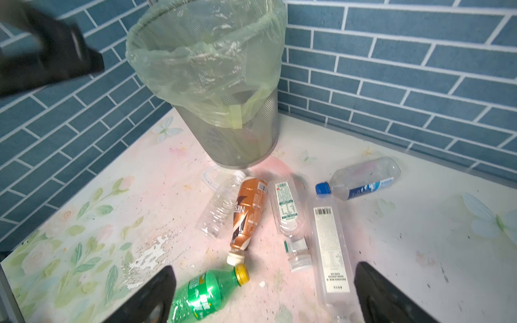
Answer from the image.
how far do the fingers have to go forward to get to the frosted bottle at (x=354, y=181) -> ~25.2 cm
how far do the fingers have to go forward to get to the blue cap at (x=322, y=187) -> ~26.0 cm
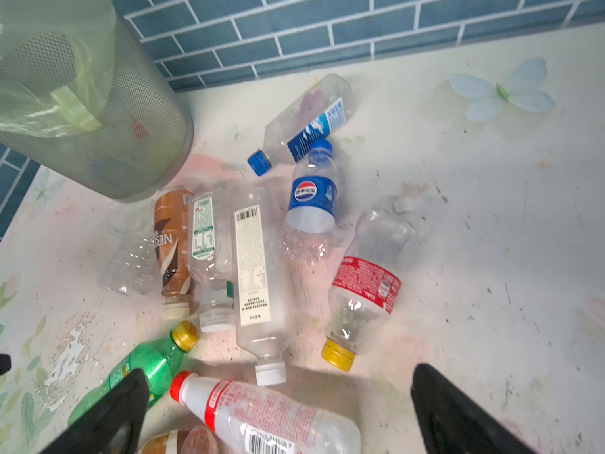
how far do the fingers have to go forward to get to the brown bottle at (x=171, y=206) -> ~27.7 cm
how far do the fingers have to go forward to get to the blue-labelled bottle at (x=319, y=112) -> ~31.6 cm
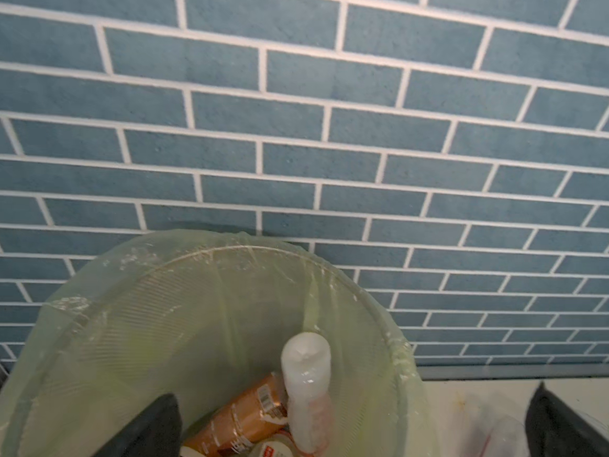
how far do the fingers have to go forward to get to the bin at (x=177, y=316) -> ~21.6 cm
